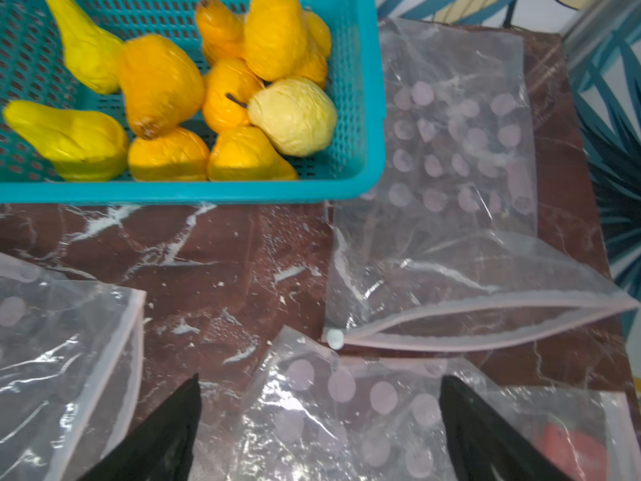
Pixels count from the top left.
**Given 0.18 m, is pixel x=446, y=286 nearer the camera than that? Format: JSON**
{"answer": false}

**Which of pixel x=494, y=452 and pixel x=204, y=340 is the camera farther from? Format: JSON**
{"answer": "pixel x=204, y=340"}

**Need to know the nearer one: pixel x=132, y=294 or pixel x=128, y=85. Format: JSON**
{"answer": "pixel x=128, y=85"}

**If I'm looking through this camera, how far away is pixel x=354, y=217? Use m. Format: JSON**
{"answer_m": 0.30}

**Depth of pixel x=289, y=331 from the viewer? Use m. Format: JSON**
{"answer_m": 0.27}

